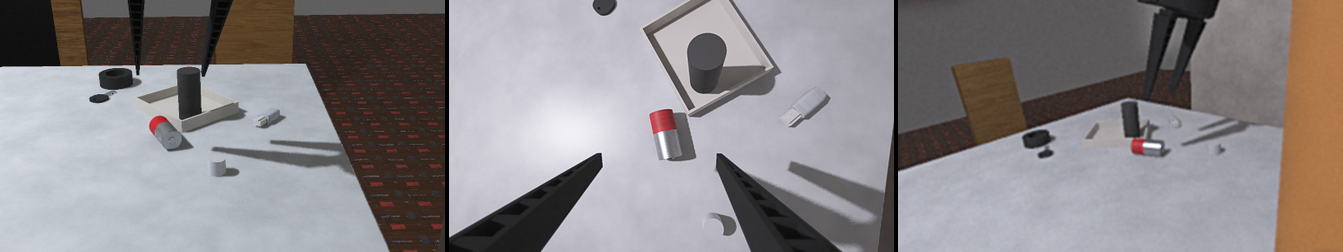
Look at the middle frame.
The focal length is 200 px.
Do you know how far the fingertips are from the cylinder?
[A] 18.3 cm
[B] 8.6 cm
B
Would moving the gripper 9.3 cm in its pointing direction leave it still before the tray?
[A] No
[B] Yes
B
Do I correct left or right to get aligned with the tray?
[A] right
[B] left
A
